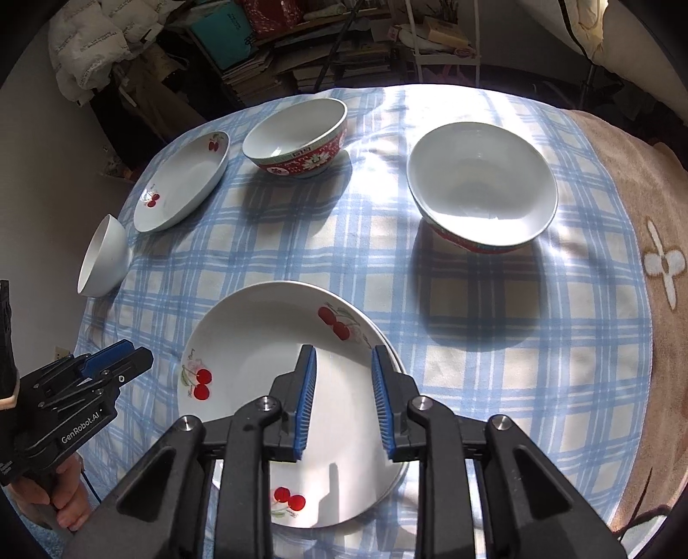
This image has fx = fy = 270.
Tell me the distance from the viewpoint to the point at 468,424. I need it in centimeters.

6.8 cm

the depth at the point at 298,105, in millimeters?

254 mm

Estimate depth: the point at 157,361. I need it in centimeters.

24.0 cm

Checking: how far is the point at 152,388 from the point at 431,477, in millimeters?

315 mm

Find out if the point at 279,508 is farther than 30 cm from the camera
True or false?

False

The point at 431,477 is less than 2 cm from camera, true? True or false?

False

